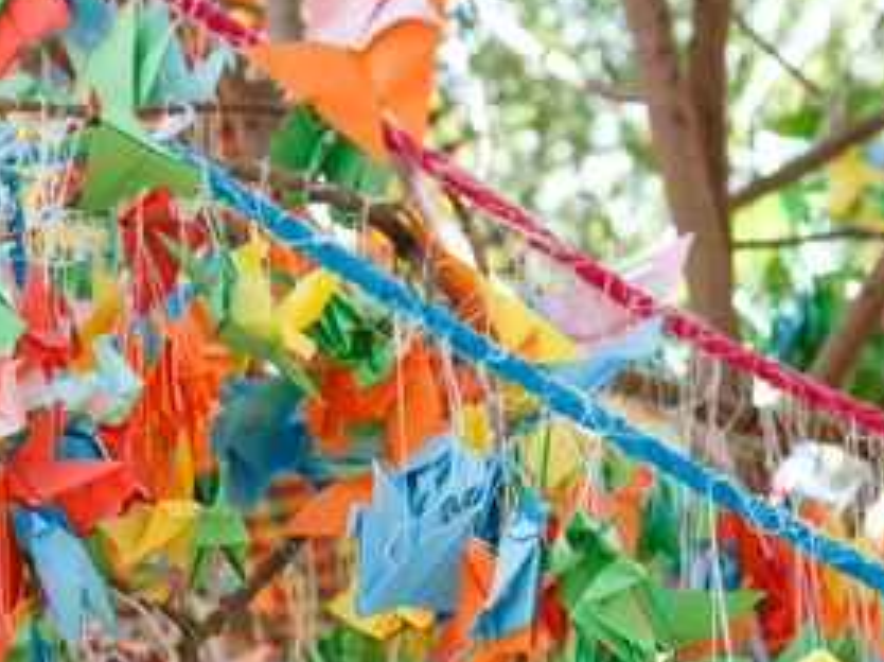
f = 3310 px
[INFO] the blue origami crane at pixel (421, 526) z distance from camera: 177.4 centimetres
